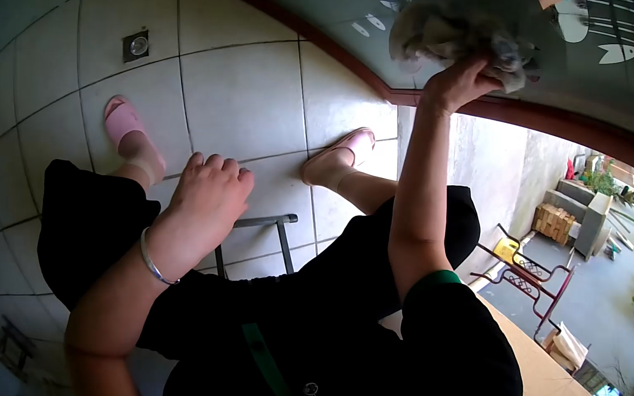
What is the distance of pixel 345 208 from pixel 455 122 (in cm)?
57.8

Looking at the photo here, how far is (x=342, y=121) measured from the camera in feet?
2.393

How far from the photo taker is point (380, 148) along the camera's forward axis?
0.768 m

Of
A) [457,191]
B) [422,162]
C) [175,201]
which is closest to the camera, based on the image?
[175,201]

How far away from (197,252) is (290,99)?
0.540m

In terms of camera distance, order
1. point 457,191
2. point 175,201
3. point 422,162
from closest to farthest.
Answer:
point 175,201, point 422,162, point 457,191

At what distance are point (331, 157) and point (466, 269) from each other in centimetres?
124.3

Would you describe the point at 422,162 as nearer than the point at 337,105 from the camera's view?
Yes

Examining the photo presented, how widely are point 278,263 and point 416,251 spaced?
1.889ft

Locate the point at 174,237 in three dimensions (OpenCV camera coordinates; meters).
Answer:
(-0.120, 0.033, 0.191)

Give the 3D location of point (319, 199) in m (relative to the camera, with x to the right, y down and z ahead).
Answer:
(0.008, 0.004, 0.794)

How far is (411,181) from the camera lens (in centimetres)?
35.0

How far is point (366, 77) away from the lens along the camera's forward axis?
68.7cm

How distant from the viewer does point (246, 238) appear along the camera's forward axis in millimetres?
730

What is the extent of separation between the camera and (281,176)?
72.9 cm

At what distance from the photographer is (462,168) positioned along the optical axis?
100.8 cm

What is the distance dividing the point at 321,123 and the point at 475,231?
1.612ft

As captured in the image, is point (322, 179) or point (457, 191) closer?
point (457, 191)

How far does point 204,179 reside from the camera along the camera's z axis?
0.245 m

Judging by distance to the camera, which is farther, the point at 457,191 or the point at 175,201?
the point at 457,191

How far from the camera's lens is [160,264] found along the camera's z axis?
18.5 centimetres

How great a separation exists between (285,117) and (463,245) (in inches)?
20.84

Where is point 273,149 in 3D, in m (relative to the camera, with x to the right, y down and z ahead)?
(-0.119, -0.132, 0.683)
